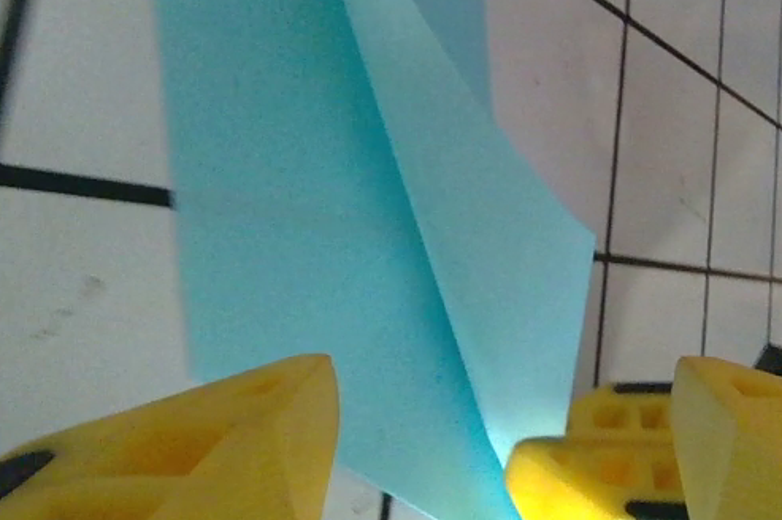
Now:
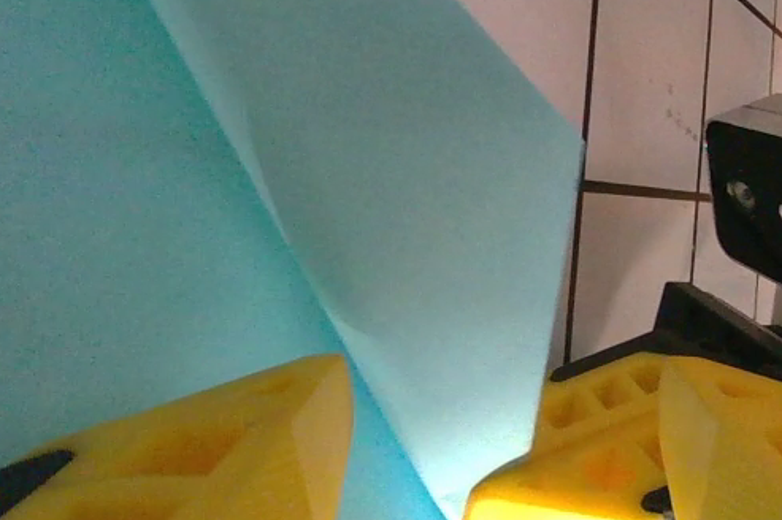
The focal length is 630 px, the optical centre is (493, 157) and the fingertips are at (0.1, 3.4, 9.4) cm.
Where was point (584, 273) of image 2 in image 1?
[610, 323]
